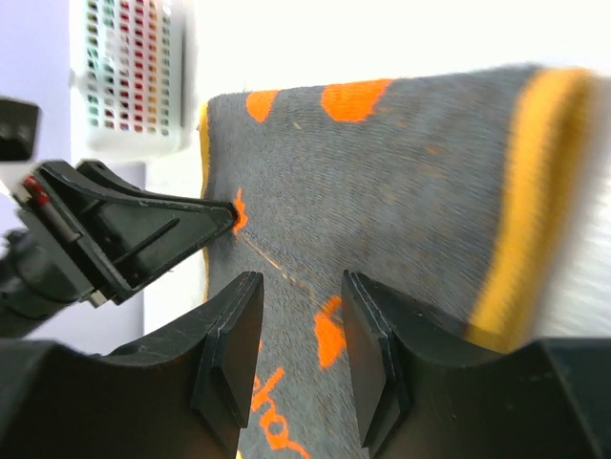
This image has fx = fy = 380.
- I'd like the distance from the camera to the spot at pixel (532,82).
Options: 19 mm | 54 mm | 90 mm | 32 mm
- 90 mm
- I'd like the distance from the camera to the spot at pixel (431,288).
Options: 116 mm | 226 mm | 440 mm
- 116 mm
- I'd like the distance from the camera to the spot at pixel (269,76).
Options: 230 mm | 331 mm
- 230 mm
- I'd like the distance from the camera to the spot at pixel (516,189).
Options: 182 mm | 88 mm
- 88 mm
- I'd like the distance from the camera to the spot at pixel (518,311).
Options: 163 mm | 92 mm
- 92 mm
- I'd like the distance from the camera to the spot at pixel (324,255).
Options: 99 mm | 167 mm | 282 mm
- 167 mm
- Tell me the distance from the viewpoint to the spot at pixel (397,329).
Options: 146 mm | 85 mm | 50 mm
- 85 mm
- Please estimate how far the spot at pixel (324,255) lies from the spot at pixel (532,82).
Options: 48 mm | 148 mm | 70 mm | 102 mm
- 102 mm
